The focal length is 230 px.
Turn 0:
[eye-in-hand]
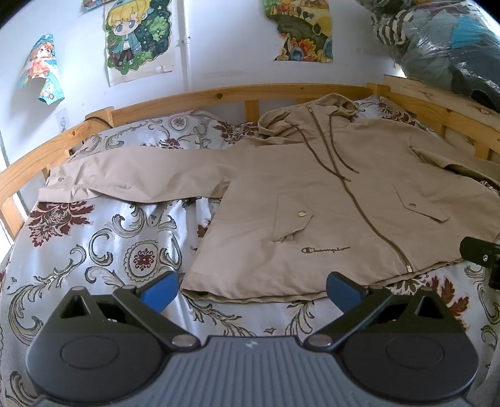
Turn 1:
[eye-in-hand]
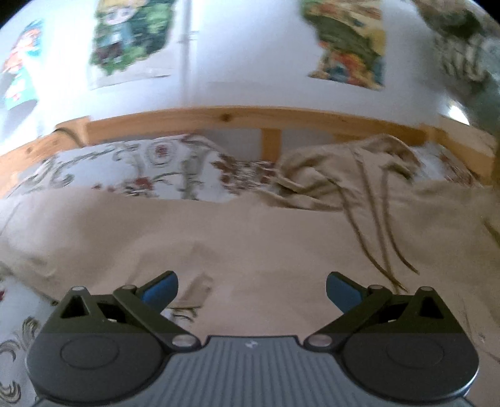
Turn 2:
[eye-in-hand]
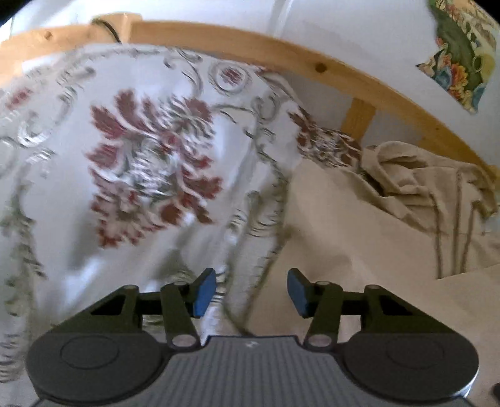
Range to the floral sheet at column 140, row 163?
7.4 in or so.
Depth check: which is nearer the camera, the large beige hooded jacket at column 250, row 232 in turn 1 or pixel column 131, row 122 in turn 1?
The large beige hooded jacket at column 250, row 232 in turn 1.
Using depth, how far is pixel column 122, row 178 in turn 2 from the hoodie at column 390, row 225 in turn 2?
The distance is about 12.2 in.
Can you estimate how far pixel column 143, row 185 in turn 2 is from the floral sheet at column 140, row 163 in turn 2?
Approximately 0.8 in.
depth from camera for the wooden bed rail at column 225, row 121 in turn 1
About 19.9 in from the camera.
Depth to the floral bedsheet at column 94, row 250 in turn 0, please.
Estimated at 11.6 in.
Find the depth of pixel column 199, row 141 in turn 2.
Around 9.6 in.
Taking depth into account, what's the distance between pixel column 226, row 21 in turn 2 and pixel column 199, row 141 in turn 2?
approx 12.7 in
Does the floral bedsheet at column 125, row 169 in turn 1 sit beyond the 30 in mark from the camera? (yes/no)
no
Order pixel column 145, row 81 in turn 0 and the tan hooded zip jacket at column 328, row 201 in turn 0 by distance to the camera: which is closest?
It looks like the tan hooded zip jacket at column 328, row 201 in turn 0 is nearer.
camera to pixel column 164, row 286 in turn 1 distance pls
Looks like 4.6 in.
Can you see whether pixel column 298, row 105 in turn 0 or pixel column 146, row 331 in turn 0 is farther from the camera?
Pixel column 298, row 105 in turn 0, I'd say.
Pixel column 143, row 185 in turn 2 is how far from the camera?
The camera is 7.4 in from pixel column 143, row 185 in turn 2.
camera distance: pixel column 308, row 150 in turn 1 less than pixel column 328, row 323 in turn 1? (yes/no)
no
